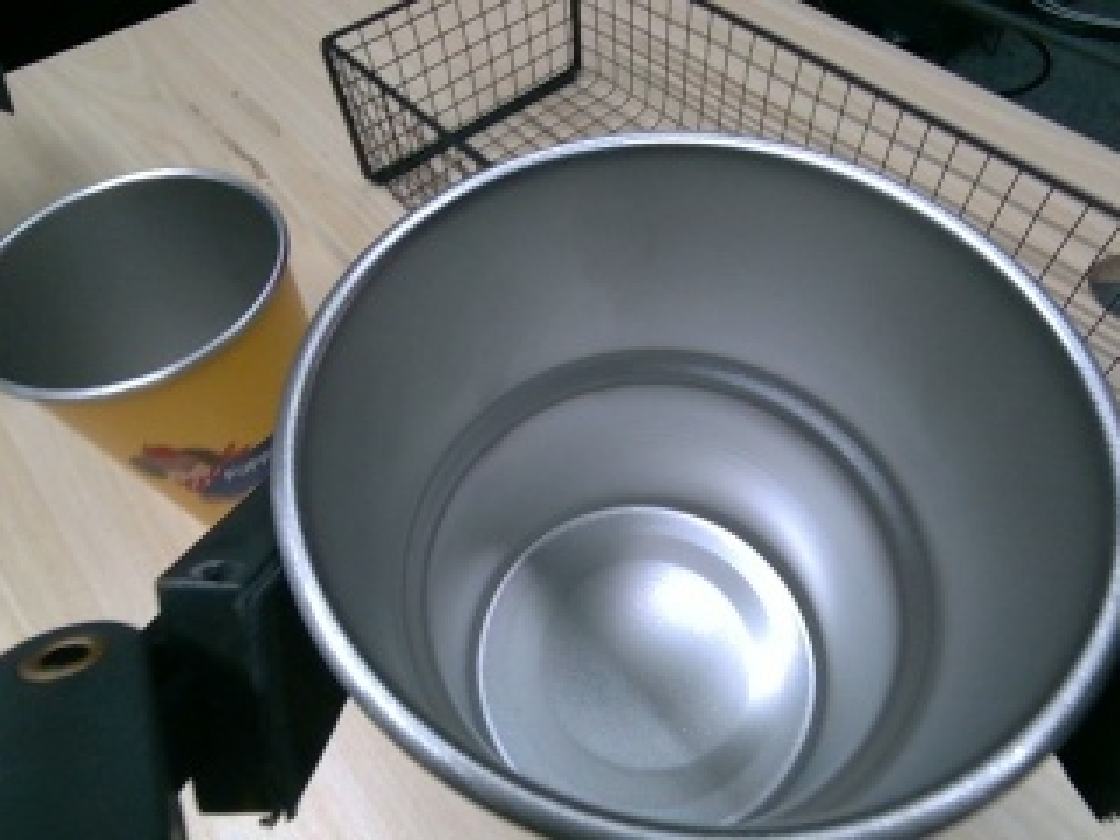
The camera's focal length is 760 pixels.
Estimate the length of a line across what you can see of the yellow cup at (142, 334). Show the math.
Real size ≈ 8.3 cm
Endpoints: (80, 432), (241, 182)
Size in pixels = sqrt((241 - 80)^2 + (432 - 182)^2) = 297 px
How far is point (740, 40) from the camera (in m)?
0.46
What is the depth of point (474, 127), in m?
0.41
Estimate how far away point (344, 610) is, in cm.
6.4
